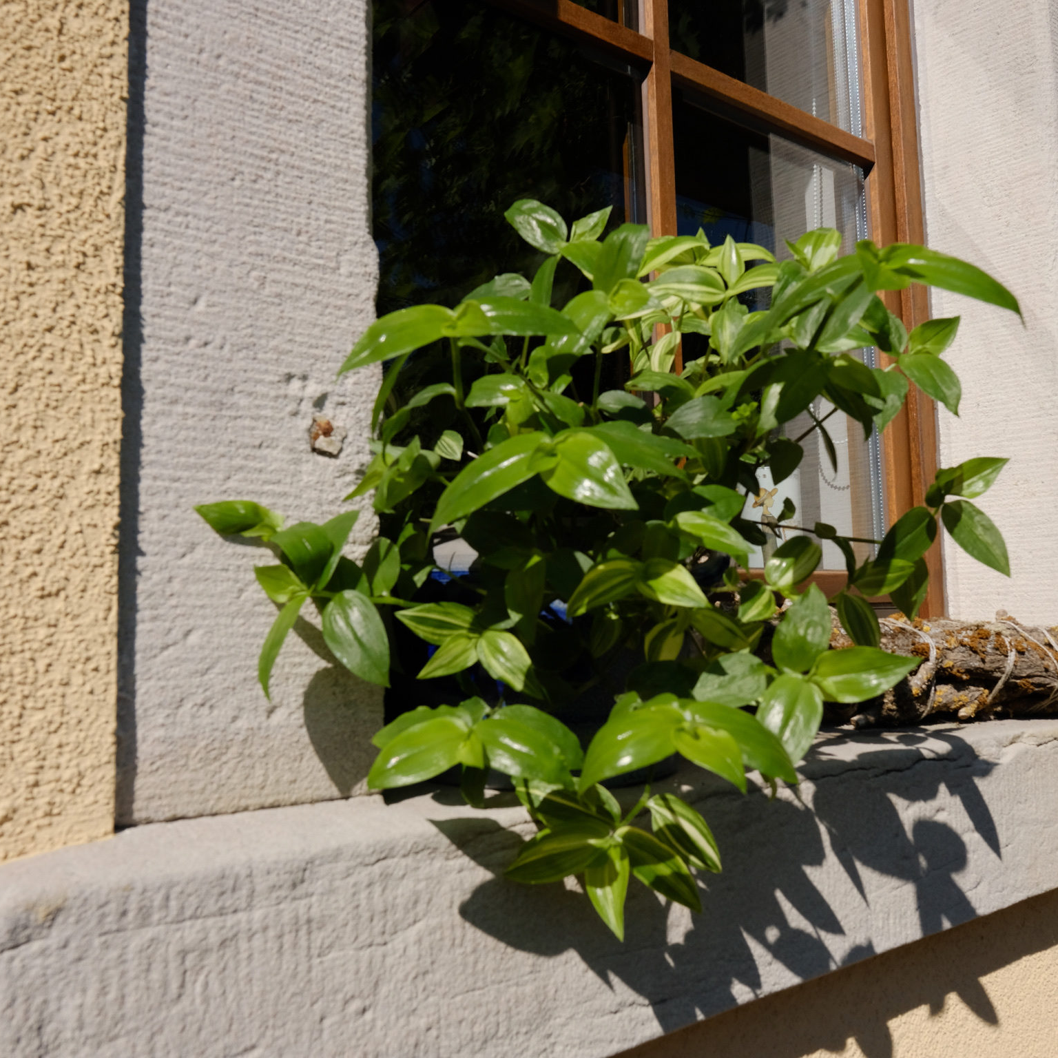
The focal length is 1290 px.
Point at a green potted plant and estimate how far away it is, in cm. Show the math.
Location: (625, 530)
Edge pixels: (390, 784), (898, 244)
Span in pixels = sqrt((898 - 390)**2 + (784 - 244)**2) = 741 px
Real span ~ 46.5 cm
Depth = focal length * real span / span in pixels = 1290 * 46.5 / 741 = 81.0 cm
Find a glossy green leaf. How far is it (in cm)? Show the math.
Location: (948, 275)
Edge pixels: (884, 251), (1019, 303)
Span in pixels = sqrt((1019 - 884)**2 + (303 - 251)**2) = 145 px
Real span ~ 7.9 cm
Depth = focal length * real span / span in pixels = 1290 * 7.9 / 145 = 70.3 cm
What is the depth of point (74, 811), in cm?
74.1
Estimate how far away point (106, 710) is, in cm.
75.2
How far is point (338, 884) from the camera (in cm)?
75.8
